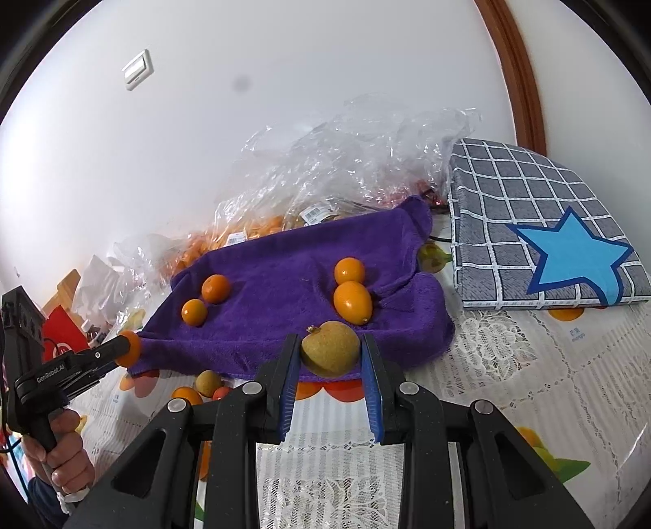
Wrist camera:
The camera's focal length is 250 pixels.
Find the depth of point column 257, row 350.
Answer: about 18.2cm
Point column 408, row 255 and point column 232, row 182: which of them is farther from the lens?
Answer: point column 232, row 182
Depth estimate for point column 415, row 251, please.
Answer: about 22.4cm
Can you tell how far point column 398, row 82 is from the camera?
Answer: about 36.6cm
